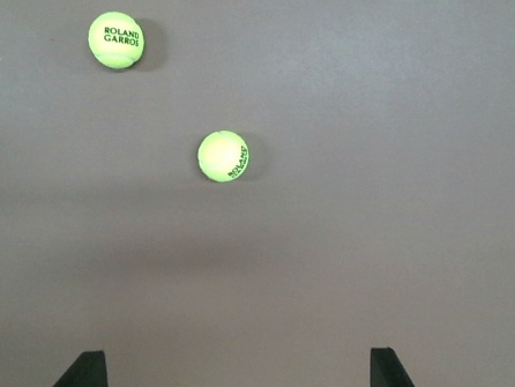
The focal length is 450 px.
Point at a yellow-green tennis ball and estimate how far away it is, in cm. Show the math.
Location: (116, 35)
Edges: (97, 59), (134, 21)
Size in the image = √((134 - 97)² + (59 - 21)²) = 53 px
Actual size ≈ 6.6 cm
Depth = focal length × actual size / size in the image = 450 × 6.6 / 53 = 56.0 cm
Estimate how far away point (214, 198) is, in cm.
64.5
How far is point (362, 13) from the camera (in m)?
0.595
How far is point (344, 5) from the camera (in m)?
0.593
